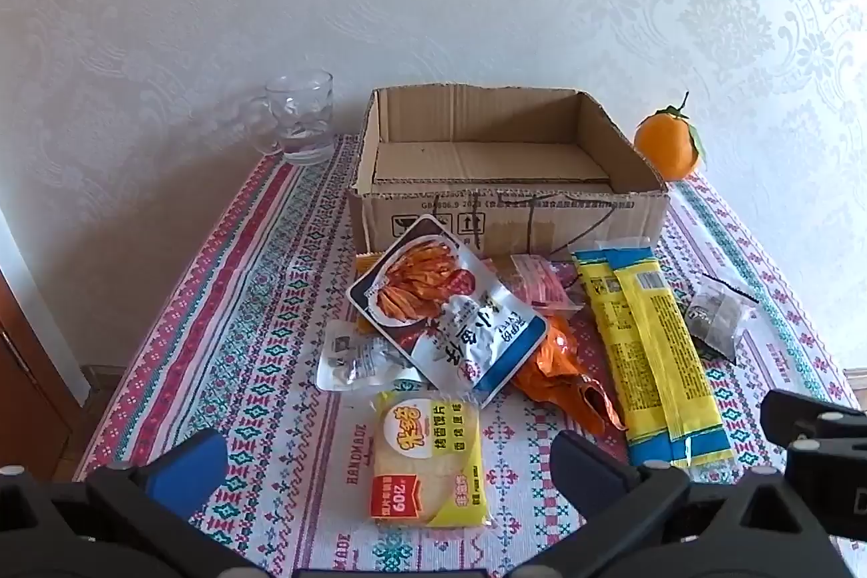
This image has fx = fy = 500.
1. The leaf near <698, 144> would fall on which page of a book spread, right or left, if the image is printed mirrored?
left
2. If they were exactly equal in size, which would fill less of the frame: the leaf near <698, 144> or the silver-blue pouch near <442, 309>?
the leaf
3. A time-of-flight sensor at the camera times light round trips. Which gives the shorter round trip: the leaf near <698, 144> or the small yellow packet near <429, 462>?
the small yellow packet
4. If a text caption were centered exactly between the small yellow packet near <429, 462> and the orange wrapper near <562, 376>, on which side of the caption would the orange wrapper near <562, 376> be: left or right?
right
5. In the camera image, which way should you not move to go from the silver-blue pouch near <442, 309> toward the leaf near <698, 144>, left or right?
left
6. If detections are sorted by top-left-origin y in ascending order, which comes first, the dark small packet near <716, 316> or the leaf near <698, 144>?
the leaf
